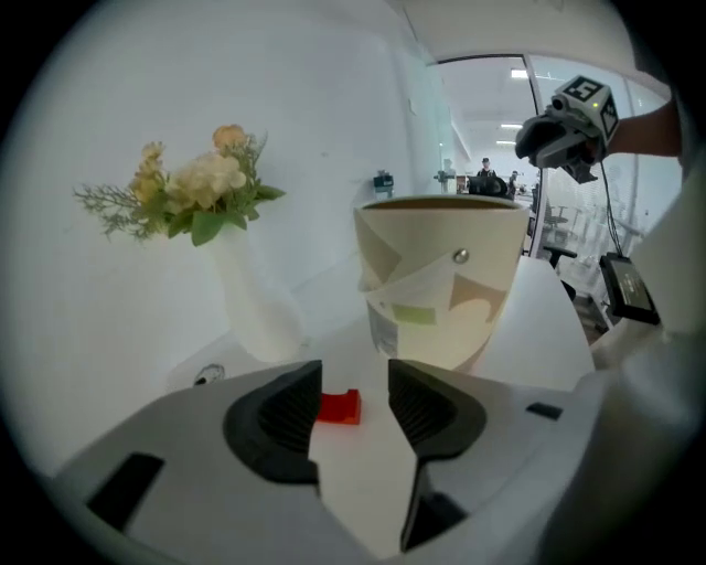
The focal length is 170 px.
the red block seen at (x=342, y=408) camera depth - 14.2 centimeters
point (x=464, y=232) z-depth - 8.8 centimeters
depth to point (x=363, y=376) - 19.4 centimeters
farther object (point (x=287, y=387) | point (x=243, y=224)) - point (x=243, y=224)
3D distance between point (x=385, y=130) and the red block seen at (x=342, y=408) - 86.1 centimeters
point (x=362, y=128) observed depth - 44.8 centimeters
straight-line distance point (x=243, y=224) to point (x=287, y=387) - 14.6 centimeters
